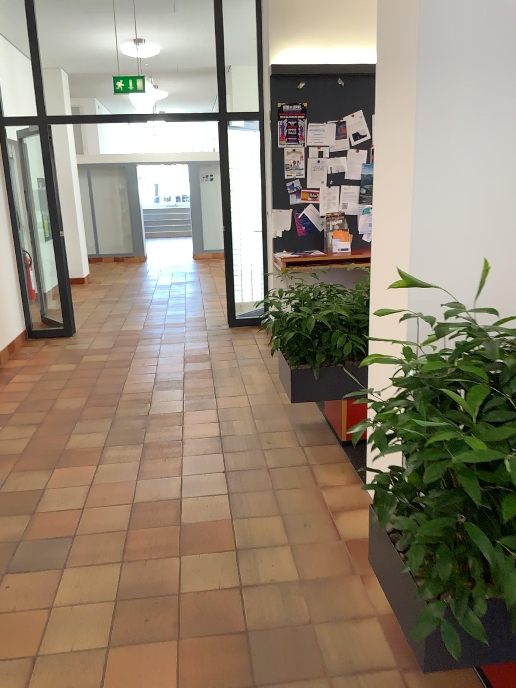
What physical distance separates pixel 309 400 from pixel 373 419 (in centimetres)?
170

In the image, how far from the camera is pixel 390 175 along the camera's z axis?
241cm

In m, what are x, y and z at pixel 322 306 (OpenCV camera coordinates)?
(0.38, -0.17, 3.33)

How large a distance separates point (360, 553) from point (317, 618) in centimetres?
47

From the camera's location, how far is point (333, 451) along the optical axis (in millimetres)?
3492

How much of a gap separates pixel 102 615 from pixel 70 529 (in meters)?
0.66

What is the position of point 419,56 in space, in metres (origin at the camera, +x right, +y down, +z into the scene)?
(0.61, -1.05, 2.16)

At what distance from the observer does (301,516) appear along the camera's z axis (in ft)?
9.38

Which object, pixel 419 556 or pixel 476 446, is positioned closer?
pixel 476 446

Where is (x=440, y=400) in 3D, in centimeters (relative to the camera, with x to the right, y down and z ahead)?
(51, 18, 160)

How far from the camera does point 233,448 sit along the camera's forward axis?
11.9ft

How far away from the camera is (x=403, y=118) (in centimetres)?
231

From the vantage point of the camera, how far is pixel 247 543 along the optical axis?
2656 mm

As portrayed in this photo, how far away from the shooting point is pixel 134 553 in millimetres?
2594

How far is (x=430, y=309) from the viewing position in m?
2.05

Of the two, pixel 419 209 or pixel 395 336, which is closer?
pixel 395 336

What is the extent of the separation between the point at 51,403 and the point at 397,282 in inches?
138

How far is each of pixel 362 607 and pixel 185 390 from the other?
8.86ft

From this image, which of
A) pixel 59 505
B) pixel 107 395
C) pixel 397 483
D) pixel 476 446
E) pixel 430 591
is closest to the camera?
pixel 476 446

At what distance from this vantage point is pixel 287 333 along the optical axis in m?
3.46

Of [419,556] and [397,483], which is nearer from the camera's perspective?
[419,556]

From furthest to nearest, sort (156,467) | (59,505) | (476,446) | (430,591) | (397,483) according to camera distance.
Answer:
(156,467)
(59,505)
(397,483)
(430,591)
(476,446)

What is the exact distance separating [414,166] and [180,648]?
1.99 metres
